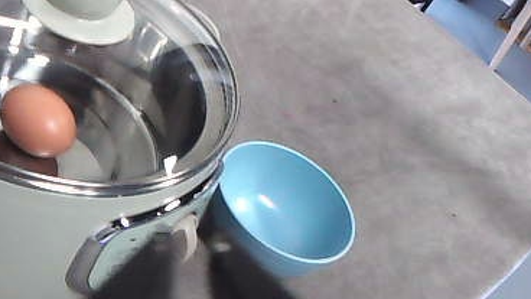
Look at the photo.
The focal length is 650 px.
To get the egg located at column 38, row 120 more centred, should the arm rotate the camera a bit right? No.
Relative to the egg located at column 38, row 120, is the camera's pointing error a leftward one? No.
